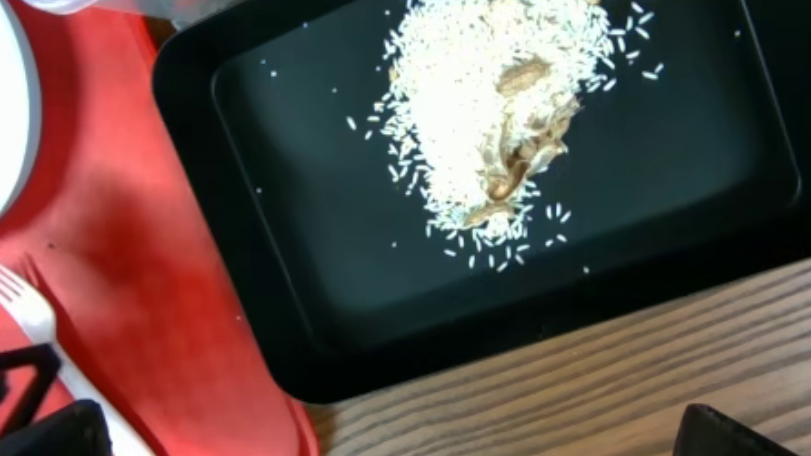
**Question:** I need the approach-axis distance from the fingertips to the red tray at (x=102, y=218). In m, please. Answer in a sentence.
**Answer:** The forward offset of the red tray at (x=102, y=218) from the gripper's fingertips along the tool axis is 0.224 m.

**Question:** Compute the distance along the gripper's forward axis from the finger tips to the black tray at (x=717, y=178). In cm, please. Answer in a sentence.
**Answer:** The approach-axis offset between the TCP and the black tray at (x=717, y=178) is 18.1 cm.

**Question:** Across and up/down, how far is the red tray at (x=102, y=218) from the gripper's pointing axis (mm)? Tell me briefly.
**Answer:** You'd move 162 mm to the left and 67 mm down.

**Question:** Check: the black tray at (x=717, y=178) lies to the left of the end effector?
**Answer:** no

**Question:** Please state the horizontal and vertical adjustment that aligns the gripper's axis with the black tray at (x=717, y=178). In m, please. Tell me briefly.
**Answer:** Go 0.148 m to the right and 0.025 m down.

